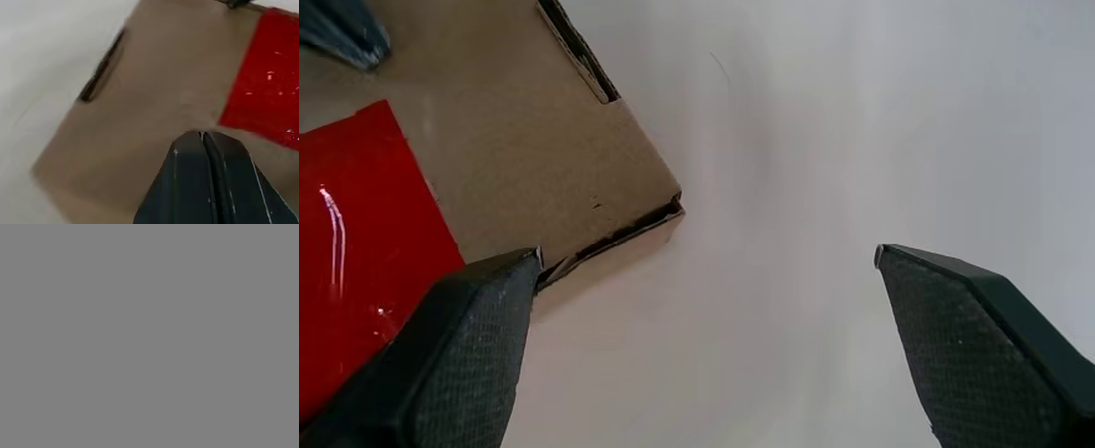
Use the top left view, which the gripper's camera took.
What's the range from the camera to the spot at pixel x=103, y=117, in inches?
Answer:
about 4.3 inches
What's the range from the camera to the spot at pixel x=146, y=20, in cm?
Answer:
about 12.7 centimetres
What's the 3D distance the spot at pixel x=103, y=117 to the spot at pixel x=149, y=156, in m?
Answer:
about 0.019 metres
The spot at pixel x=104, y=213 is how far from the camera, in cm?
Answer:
about 9.9 centimetres
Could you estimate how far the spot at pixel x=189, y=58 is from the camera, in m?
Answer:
about 0.117 metres
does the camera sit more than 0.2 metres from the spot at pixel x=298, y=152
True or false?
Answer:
false
